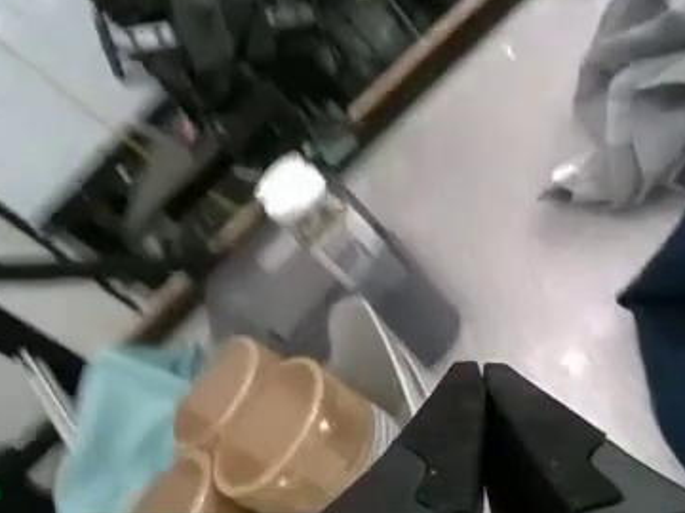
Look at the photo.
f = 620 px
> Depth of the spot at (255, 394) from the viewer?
26.4 centimeters from the camera.
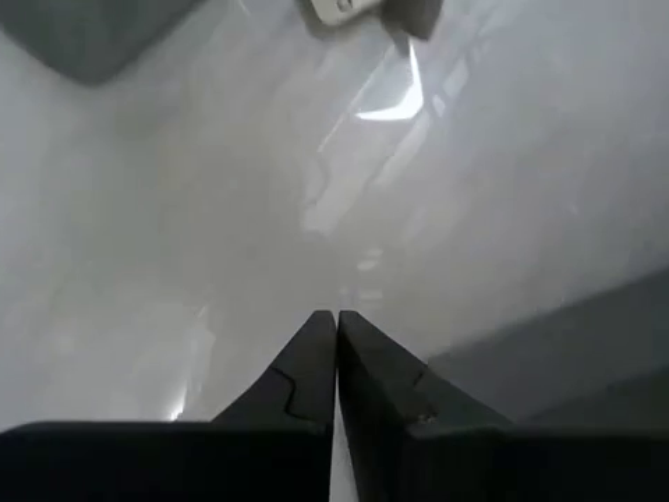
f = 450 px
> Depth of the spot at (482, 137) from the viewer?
15.8 centimeters from the camera.
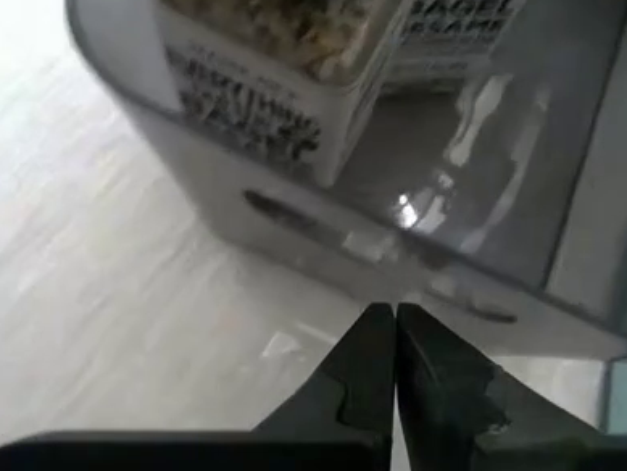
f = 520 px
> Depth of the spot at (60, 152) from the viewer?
16.7 centimeters from the camera.
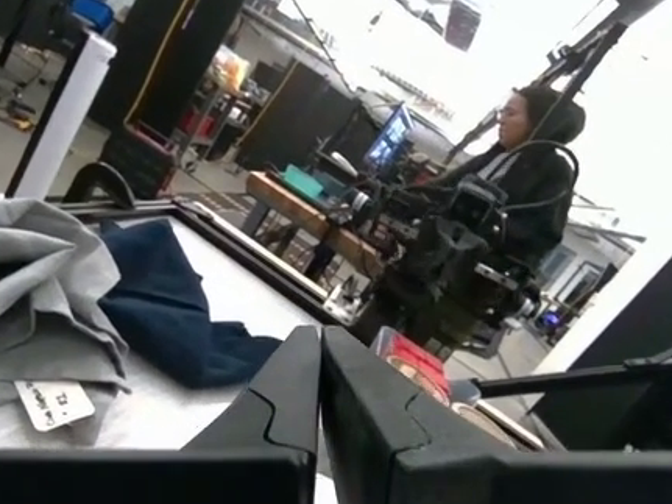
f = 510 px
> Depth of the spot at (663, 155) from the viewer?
408.4 centimeters from the camera.
